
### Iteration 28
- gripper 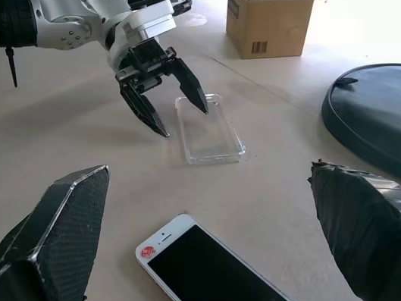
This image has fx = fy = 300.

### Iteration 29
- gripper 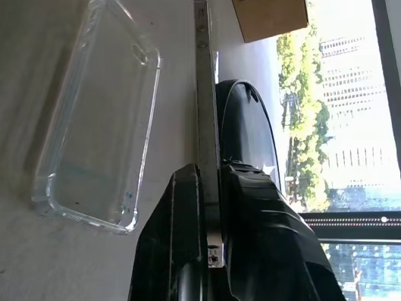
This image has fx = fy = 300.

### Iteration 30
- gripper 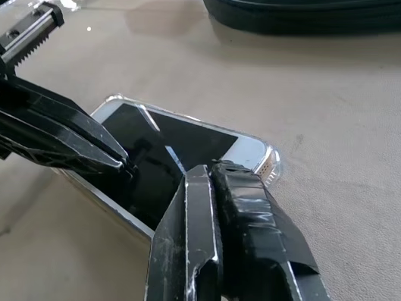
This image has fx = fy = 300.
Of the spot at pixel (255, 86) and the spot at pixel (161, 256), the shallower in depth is the spot at pixel (161, 256).
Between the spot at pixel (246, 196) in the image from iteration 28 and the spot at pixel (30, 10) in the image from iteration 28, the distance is 279 mm.
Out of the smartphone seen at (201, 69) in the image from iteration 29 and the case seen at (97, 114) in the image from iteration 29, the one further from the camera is the case.
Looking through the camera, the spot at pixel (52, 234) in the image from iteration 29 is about 128 mm away.
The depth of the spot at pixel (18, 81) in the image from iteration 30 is 135 mm.
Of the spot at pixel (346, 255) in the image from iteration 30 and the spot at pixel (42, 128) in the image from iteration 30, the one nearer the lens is the spot at pixel (346, 255) in the image from iteration 30.
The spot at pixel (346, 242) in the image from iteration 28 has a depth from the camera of 82 mm.
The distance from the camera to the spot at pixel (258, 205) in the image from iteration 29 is 70 mm.
